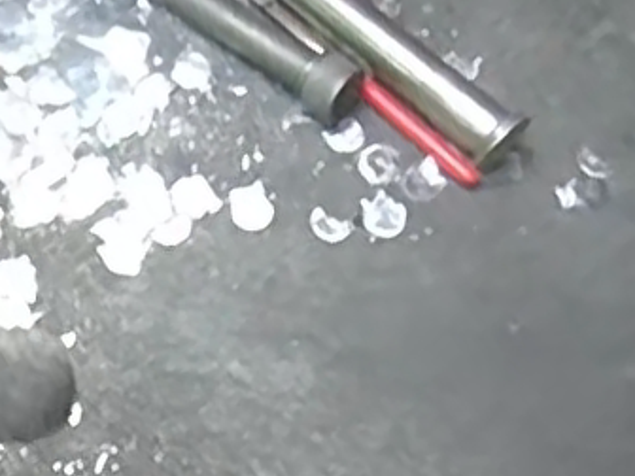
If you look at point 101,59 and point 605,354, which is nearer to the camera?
point 605,354

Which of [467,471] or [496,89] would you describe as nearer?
[467,471]

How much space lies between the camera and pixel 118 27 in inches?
17.33

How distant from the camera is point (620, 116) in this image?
437 mm

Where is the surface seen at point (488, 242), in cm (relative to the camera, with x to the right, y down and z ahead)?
(6.1, 0.2, 40.7)

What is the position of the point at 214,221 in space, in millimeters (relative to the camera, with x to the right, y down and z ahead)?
(-37, -6, 402)

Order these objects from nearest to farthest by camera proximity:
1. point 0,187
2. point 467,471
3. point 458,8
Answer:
point 467,471
point 0,187
point 458,8

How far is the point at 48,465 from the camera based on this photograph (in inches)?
14.04

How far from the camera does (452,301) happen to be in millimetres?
394

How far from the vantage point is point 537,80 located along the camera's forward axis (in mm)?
441

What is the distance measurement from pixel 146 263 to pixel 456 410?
0.12 meters

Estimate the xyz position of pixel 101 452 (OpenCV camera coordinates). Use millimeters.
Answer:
(-70, 69, 360)

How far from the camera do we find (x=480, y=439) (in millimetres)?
371

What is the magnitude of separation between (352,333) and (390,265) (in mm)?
29

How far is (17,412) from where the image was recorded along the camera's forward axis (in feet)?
0.69

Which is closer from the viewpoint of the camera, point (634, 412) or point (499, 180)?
point (634, 412)

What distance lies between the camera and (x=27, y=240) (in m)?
0.40

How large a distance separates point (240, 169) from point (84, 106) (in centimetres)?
6.5

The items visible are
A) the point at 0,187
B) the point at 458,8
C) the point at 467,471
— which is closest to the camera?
the point at 467,471

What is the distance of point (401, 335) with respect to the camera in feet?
1.27

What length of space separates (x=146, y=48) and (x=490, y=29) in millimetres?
136

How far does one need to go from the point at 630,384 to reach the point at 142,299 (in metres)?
0.17

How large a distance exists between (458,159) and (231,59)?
0.10 metres
